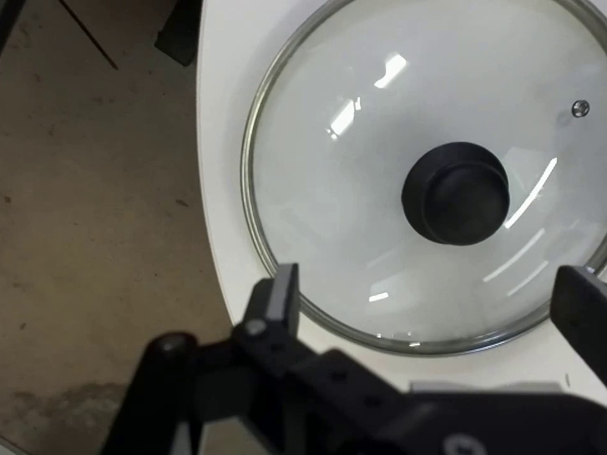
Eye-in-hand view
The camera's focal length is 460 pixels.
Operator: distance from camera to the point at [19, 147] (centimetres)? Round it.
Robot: 112 centimetres.
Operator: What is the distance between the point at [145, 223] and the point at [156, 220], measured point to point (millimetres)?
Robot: About 29 millimetres apart.
